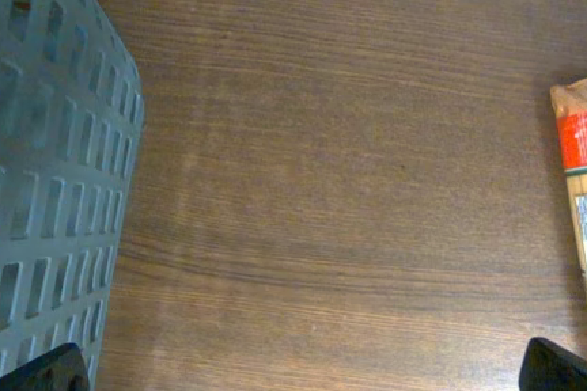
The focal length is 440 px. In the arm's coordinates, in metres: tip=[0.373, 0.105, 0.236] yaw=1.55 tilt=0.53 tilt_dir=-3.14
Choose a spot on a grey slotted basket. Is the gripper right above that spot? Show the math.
Grey slotted basket: at (8, 99)
Spot straight below the gripper: (310, 277)
Offset right in the picture: about -0.123 m
Offset up in the picture: about 0.083 m
Picture right, in the arm's axes = (cos(yaw), sin(yaw)) = (cos(1.55), sin(1.55)) = (0.021, 1.000)
Picture up, in the arm's axes = (-sin(yaw), cos(yaw)) = (-1.000, 0.021)
Move = offset right * picture right + offset up * picture up = -0.123 * (0.021, 1.000) + 0.083 * (-1.000, 0.021) = (-0.086, -0.121) m
Target = tip + move = (0.373, 0.105) + (-0.086, -0.121) = (0.287, -0.016) m
Length of the move = sqrt((-0.086)^2 + (-0.121)^2) = 0.148 m
Lined up (within 0.02 m)? 0.148 >= 0.02, so no
